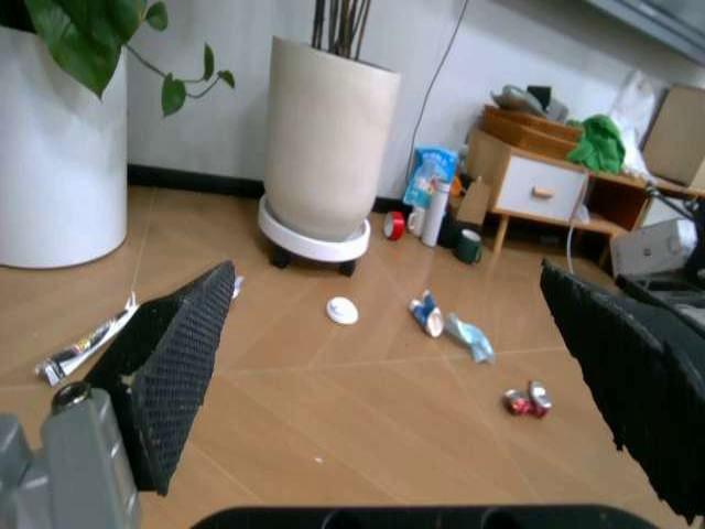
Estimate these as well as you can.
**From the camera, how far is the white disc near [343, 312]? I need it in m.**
around 1.039 metres

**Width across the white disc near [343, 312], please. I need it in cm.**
around 9.6 centimetres

